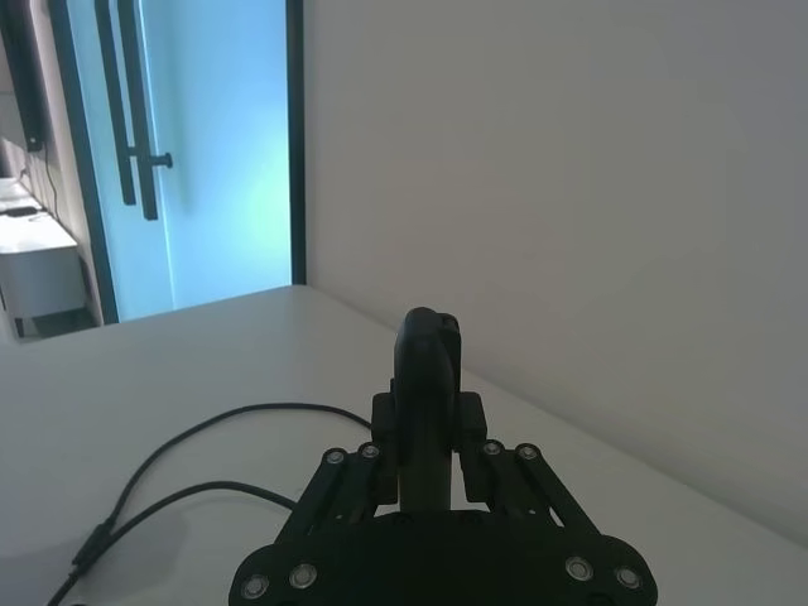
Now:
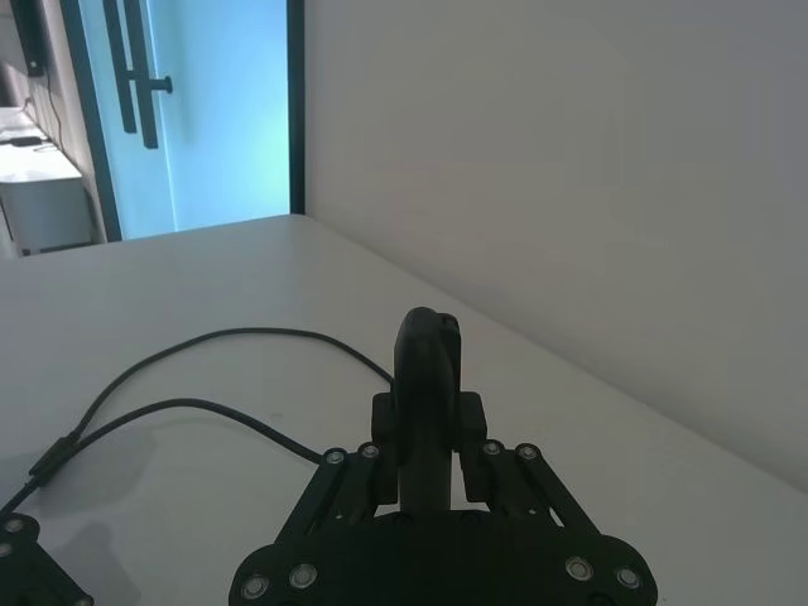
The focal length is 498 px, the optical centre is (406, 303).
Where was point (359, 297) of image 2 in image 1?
[365, 367]
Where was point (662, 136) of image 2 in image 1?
[638, 219]
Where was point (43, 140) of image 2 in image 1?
[38, 210]
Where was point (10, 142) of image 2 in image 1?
[6, 212]
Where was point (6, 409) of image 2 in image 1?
[41, 499]
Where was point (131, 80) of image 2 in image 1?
[132, 156]
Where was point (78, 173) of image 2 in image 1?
[73, 242]
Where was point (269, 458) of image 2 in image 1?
hidden
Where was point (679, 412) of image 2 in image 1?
[675, 469]
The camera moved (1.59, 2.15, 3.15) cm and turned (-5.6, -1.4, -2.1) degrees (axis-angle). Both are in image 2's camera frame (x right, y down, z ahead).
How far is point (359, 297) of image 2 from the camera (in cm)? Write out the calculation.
Match in image 1: (365, 367)
Lens distortion: small
Without the rotation = (365, 367) rotated by (5.6, 1.4, 2.1) degrees = (376, 317)
Parallax in y = 317 − 297 = 20 px
Pixels from centre = 317 − 303 = 14 px
Depth = (focal length × move down − pixels from centre × move ahead) / parallax = (498 × 2.15 − 14 × 3.15) / 20 = (1070.7 − 44.1) / 20 = 1026.6 / 20 = 51.3 cm
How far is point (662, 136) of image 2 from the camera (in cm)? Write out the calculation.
Match in image 1: (638, 219)
Lens distortion: small
Without the rotation = (638, 219) rotated by (5.6, 1.4, 2.1) degrees = (662, 176)
Parallax in y = 176 − 136 = 40 px
Pixels from centre = 176 − 303 = -127 px
Depth = (focal length × move down − pixels from centre × move ahead) / parallax = (498 × 2.15 − (-127) × 3.15) / 40 = (1070.7 − (-400.05)) / 40 = 1470.75 / 40 = 36.8 cm
